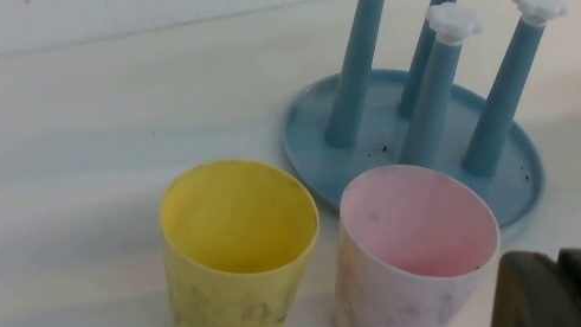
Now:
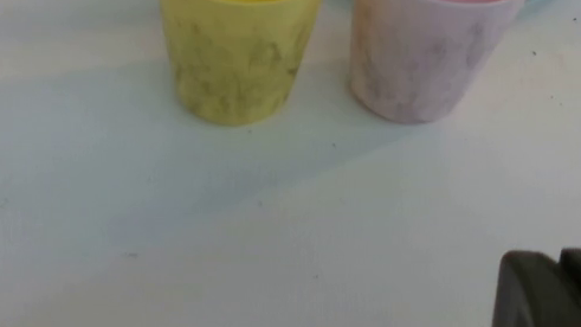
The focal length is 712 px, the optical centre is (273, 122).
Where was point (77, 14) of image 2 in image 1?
[90, 246]
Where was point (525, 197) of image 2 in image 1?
out of view
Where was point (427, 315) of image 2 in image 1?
out of view
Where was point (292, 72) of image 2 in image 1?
[281, 320]
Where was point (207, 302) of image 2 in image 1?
out of view
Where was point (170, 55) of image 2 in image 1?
[171, 301]
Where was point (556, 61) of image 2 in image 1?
hidden
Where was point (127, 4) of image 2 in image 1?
[135, 235]
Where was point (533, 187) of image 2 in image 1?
out of view
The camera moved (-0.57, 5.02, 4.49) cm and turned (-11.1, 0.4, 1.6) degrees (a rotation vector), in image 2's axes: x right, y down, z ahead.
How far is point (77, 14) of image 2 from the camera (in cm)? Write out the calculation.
Match in image 1: (90, 246)
Lens distortion: small
With the camera's turn undone = (90, 246) rotated by (11.1, -0.4, -1.6) degrees = (89, 112)
Shift in y = 112 - 14 = 98 px
Pixels from centre = 112 - 122 = -10 px
Depth = (focal length * move down - pixels from centre * move ahead) / shift = (712 * 5.02 - (-10) * 4.49) / 98 = (3574.24 - (-44.9)) / 98 = 3619.14 / 98 = 36.9 cm
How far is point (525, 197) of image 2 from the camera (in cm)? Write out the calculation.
Match in image 1: out of view, so can't triangulate
Estimated depth ~ 33.9 cm
